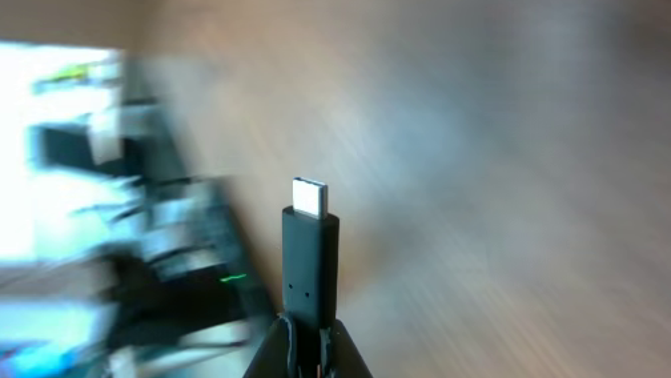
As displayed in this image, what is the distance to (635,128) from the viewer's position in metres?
0.171

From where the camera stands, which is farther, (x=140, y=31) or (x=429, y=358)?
(x=140, y=31)

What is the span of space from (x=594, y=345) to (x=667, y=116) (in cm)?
10.0

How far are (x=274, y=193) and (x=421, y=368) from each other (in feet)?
0.722

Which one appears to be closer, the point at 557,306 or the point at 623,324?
the point at 623,324

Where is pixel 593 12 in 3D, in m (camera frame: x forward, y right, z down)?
(0.178, 0.104, -0.072)

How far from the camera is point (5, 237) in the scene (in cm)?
263.0

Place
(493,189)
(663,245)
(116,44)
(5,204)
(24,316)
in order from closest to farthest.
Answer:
1. (663,245)
2. (493,189)
3. (24,316)
4. (116,44)
5. (5,204)

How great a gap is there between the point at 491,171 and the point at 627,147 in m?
0.063

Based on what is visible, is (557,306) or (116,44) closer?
(557,306)

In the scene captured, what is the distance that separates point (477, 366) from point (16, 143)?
2.898m

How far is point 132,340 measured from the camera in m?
0.362

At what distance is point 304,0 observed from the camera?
35.2cm

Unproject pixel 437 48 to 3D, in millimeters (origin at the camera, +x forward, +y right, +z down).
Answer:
(246, 57, -79)

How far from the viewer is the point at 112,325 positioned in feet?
1.136

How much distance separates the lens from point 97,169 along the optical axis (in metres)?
2.332

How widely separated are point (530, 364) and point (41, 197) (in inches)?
121.57

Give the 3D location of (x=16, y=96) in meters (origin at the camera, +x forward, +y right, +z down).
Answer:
(2.236, -1.747, -0.507)

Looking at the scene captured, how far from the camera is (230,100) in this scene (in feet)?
1.666

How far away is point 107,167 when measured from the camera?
7.577 ft

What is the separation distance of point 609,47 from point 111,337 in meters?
0.388

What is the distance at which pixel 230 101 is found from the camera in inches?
20.02

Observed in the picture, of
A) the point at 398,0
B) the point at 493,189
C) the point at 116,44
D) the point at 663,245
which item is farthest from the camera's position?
the point at 116,44
